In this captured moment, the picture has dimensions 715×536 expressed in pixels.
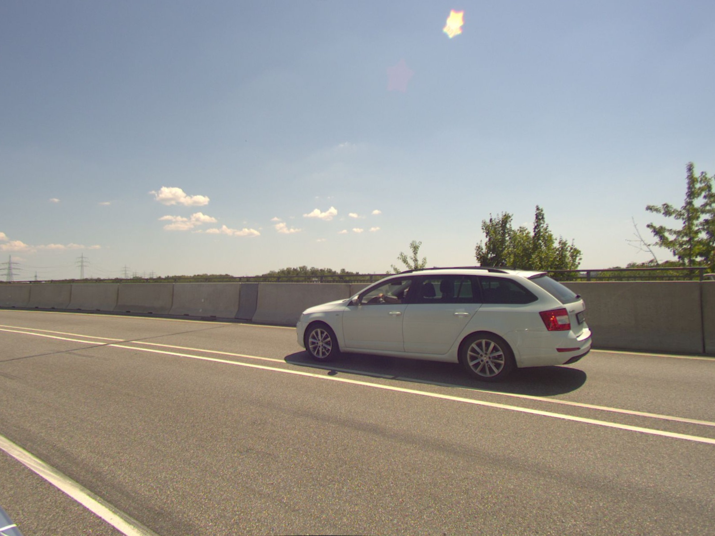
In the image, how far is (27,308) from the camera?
20359mm

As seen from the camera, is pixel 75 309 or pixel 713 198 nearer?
pixel 713 198

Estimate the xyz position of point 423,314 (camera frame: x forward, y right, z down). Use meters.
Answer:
(6.30, 0.91, 0.63)

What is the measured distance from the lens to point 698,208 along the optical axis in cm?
1148

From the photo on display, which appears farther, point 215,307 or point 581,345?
point 215,307

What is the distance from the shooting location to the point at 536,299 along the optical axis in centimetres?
565

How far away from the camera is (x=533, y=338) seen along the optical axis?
552cm

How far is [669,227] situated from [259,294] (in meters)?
10.7

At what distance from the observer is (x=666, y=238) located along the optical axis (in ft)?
41.8

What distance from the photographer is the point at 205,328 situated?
12.2 meters

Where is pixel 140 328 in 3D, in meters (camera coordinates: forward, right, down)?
(12.35, -6.20, 1.69)

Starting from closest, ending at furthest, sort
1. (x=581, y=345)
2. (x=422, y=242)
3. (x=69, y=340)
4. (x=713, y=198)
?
(x=581, y=345), (x=69, y=340), (x=713, y=198), (x=422, y=242)

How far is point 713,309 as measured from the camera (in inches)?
301

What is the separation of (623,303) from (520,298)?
41.2 inches

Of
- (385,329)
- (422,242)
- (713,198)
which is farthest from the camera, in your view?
(422,242)

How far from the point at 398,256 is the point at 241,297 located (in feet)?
19.7

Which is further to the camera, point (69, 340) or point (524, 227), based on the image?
point (524, 227)

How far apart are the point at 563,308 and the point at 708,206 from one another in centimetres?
872

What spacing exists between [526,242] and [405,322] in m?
8.52

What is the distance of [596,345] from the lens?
523cm

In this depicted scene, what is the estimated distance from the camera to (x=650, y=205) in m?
12.3

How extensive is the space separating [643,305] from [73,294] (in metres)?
21.0

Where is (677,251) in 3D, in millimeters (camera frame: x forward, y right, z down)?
(13044, 8826, -460)
